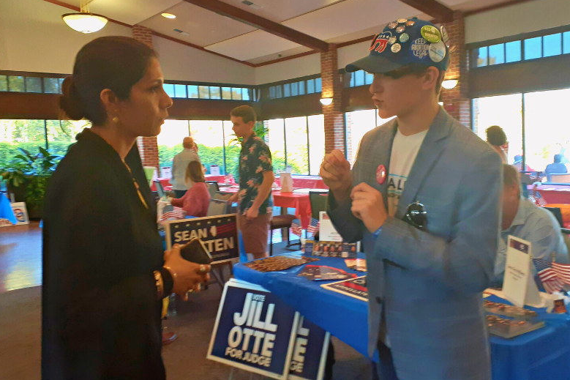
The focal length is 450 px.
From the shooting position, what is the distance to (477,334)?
114 cm

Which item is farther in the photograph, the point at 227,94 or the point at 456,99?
the point at 227,94

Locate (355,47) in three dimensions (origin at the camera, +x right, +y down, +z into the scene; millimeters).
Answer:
(1715, -3463, 10948)

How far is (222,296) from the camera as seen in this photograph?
8.36 ft

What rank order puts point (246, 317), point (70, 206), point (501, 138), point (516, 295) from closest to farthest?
1. point (70, 206)
2. point (516, 295)
3. point (246, 317)
4. point (501, 138)

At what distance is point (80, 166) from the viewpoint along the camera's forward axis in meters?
0.96

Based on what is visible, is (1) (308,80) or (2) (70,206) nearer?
(2) (70,206)

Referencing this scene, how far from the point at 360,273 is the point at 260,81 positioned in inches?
476

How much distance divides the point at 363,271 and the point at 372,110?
920cm

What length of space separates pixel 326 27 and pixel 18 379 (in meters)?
8.83

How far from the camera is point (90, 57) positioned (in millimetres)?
1034

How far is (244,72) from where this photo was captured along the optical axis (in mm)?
13608

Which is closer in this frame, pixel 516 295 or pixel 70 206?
pixel 70 206

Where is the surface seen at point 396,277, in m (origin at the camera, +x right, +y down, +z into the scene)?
(0.29, 0.23, 1.17)

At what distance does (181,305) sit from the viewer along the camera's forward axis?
14.0ft

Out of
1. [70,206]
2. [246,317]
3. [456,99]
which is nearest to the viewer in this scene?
[70,206]

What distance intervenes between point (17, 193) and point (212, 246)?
27.8 feet

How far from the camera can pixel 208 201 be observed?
15.7ft

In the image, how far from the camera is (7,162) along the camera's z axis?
10004mm

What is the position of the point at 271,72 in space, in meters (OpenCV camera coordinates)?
(-0.41, -3.47, 13.34)

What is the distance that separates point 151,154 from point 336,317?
1025 cm

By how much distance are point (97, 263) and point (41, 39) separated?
1111 centimetres

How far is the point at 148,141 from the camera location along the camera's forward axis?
1126cm
